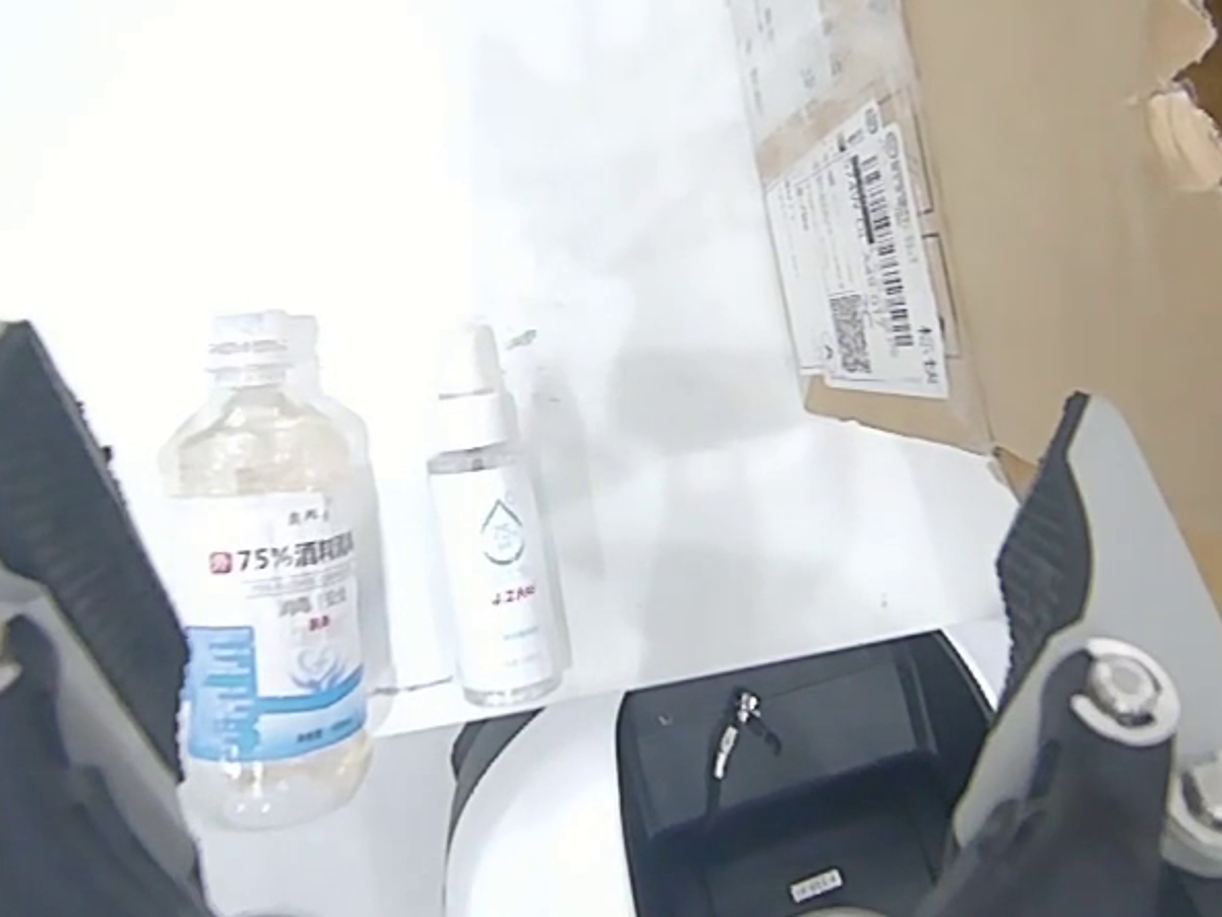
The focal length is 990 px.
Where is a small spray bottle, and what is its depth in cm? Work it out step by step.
Position in the image: (497, 569)
Opposite edges: (461, 325), (519, 704)
Apparent span = √((519 - 461)² + (704 - 325)²) = 383 px
Physical span ≈ 14.6 cm
Depth = focal length · physical span / apparent span = 990 · 14.6 / 383 = 37.7 cm
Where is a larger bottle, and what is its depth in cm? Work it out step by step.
Position in the image: (260, 470)
Opposite edges: (248, 317), (272, 827)
Apparent span = √((272 - 248)² + (827 - 317)²) = 511 px
Physical span ≈ 17.8 cm
Depth = focal length · physical span / apparent span = 990 · 17.8 / 511 = 34.5 cm
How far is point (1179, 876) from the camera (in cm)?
8.0
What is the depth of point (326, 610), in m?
0.344
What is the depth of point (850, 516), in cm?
40.8
